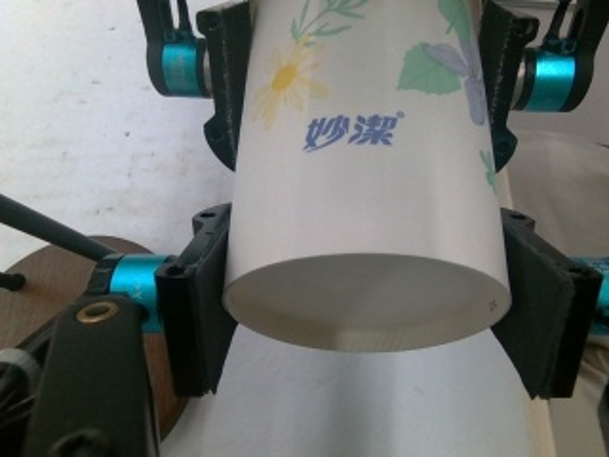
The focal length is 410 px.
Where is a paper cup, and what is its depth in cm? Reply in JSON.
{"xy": [368, 265], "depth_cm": 6.5}
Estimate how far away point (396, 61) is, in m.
0.07
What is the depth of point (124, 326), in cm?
6.5
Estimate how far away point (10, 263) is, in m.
0.20
